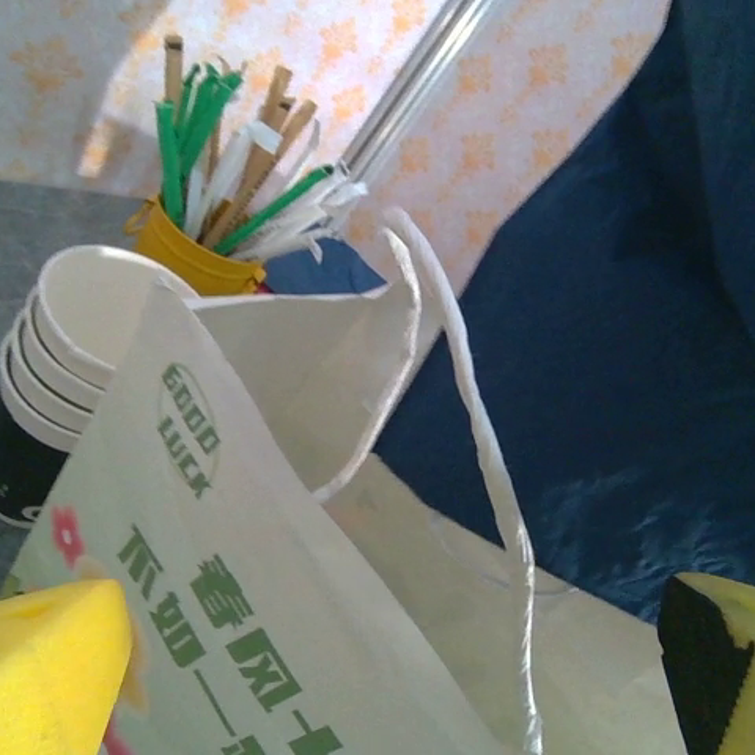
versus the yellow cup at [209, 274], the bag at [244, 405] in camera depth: closer
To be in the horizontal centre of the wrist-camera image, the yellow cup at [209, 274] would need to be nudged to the right.
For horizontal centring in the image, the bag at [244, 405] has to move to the right.
